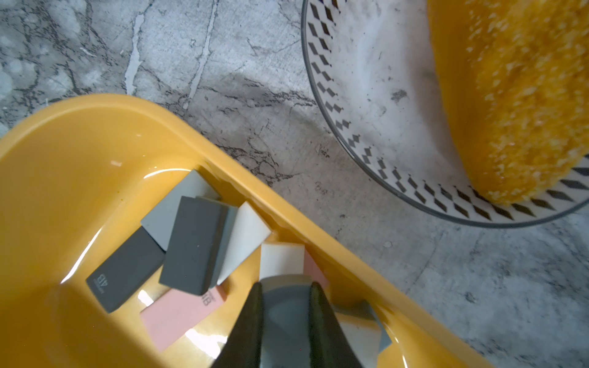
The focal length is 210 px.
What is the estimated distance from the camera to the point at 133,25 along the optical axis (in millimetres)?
162

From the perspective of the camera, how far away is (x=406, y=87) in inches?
5.92

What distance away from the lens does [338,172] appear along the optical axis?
0.150 m

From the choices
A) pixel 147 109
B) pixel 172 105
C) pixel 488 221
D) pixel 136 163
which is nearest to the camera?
pixel 147 109

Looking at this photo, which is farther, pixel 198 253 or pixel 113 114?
pixel 198 253

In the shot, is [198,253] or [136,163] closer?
[198,253]

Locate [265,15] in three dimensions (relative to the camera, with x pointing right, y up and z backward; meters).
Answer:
(-0.017, 0.122, -0.166)

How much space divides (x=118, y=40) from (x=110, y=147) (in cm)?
10.7

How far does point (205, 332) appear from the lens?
0.130 meters

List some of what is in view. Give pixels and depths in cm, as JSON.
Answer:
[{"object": "grey eraser", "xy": [285, 306], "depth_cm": 8.1}]

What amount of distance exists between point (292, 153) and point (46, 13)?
22.1cm

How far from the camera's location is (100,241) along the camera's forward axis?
0.443 ft

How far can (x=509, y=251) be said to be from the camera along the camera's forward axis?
14.4 cm

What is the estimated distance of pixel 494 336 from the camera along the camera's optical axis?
13.7 centimetres

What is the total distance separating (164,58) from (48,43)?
0.299 ft

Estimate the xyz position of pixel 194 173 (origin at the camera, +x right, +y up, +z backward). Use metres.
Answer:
(-0.060, 0.003, -0.134)

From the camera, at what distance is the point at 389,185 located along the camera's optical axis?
108mm

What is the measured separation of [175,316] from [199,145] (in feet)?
0.335
